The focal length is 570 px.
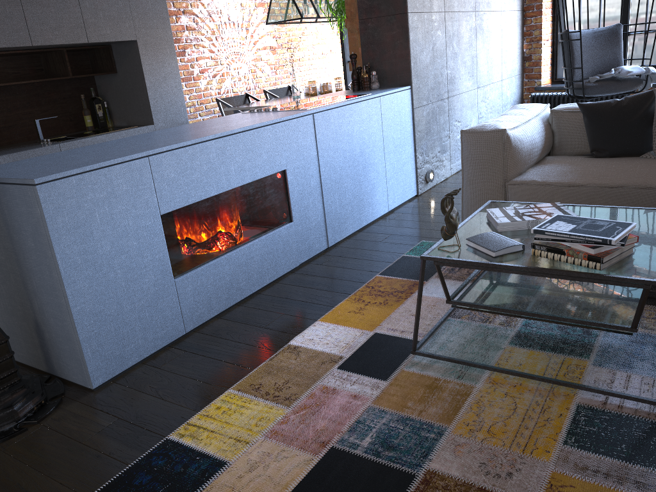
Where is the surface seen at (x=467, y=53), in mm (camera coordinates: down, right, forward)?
(-1738, 1234, 5032)

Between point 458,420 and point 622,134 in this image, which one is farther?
point 622,134

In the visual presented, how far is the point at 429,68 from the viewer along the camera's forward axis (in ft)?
14.5

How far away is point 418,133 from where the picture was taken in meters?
4.35

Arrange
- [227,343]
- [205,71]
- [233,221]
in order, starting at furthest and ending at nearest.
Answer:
[205,71], [233,221], [227,343]

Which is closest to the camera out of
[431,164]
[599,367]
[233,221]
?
[599,367]

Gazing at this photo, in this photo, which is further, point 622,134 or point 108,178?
point 622,134

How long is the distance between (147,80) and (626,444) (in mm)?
4662

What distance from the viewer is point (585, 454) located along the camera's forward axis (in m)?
1.58

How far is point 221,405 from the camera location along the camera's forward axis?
1997 millimetres

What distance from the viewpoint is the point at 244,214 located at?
2.84 m

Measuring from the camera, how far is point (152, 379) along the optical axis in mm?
2240

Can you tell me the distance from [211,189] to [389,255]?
45.5 inches

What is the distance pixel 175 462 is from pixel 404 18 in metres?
3.42

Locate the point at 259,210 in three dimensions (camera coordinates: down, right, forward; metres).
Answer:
(-0.20, -0.36, 2.93)

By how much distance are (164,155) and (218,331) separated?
2.67 ft

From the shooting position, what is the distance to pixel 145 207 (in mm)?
2311

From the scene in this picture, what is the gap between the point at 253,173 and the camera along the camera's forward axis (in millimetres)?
2840

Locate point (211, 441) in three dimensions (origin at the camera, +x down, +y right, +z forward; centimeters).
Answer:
(61, -37, 181)

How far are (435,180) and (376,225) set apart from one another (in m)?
1.09

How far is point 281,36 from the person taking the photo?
7557 mm

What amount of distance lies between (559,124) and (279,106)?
178cm

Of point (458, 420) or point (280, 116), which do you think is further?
point (280, 116)
